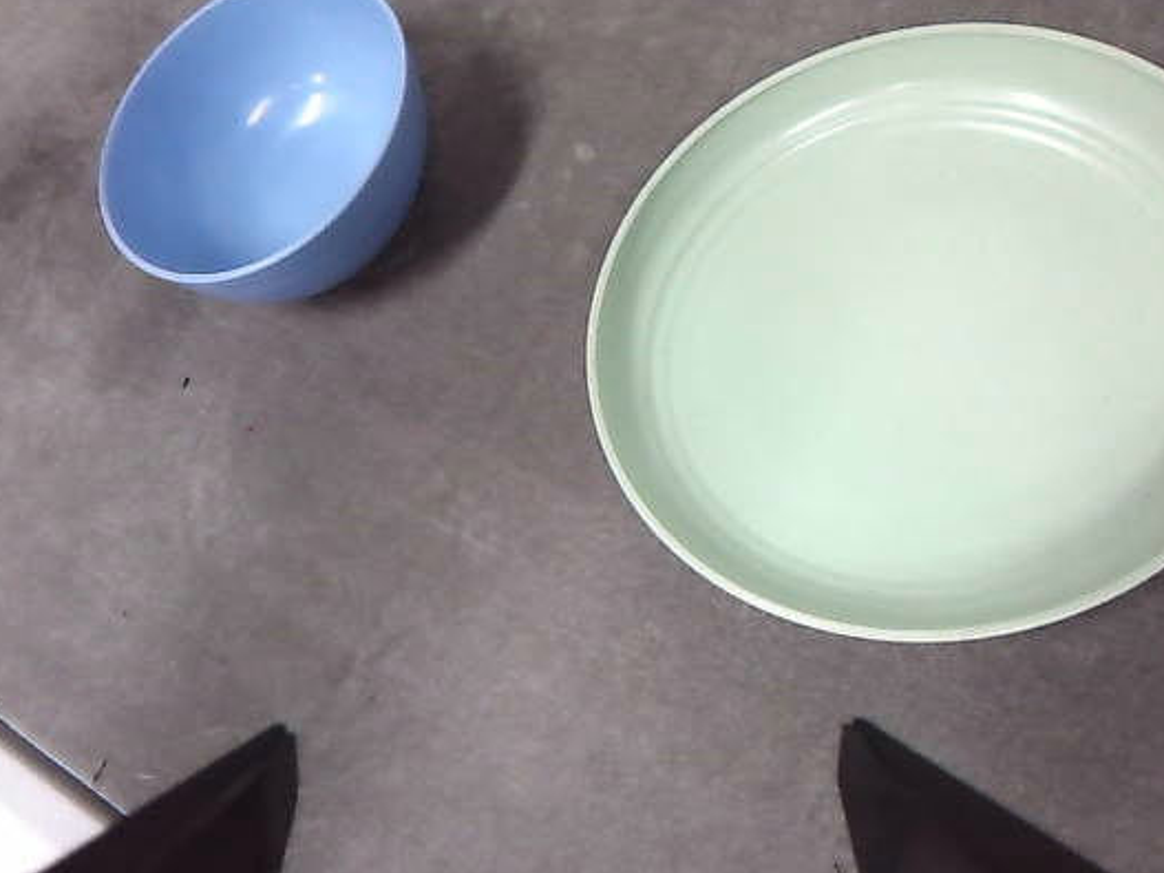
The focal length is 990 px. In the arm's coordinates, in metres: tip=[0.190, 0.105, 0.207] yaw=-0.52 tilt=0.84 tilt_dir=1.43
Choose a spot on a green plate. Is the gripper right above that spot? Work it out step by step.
Green plate: at (926, 319)
Going straight down, the gripper lands at: (811, 857)
Gap right in the image ≈ 0.050 m
Gap up in the image ≈ 0.161 m
Image right, in the arm's axes = (cos(yaw), sin(yaw)) = (cos(-0.52), sin(-0.52)) = (0.868, -0.497)
Image up, in the arm's axes = (-sin(yaw), cos(yaw)) = (0.497, 0.868)
Move = gap right × image right + gap up × image up = 0.050 × (0.868, -0.497) + 0.161 × (0.497, 0.868) = (0.123, 0.115) m
Goal = tip + move = (0.190, 0.105) + (0.123, 0.115) = (0.313, 0.220) m
Distance to move = √(0.123² + 0.115²) = 0.168 m
Lined up (within 0.02 m)? 0.168 ≥ 0.02, so no
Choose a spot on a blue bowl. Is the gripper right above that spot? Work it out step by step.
Blue bowl: at (268, 138)
Going straight down, the gripper lands at: (811, 857)
Gap right in the image ≈ -0.200 m
Gap up in the image ≈ 0.293 m
Image right, in the arm's axes = (cos(yaw), sin(yaw)) = (cos(-0.52), sin(-0.52)) = (0.868, -0.497)
Image up, in the arm's axes = (-sin(yaw), cos(yaw)) = (0.497, 0.868)
Move = gap right × image right + gap up × image up = -0.200 × (0.868, -0.497) + 0.293 × (0.497, 0.868) = (-0.028, 0.354) m
Goal = tip + move = (0.190, 0.105) + (-0.028, 0.354) = (0.162, 0.459) m
Distance to move = √((-0.028)² + 0.354²) = 0.355 m
Lined up (within 0.02 m)? 0.355 ≥ 0.02, so no
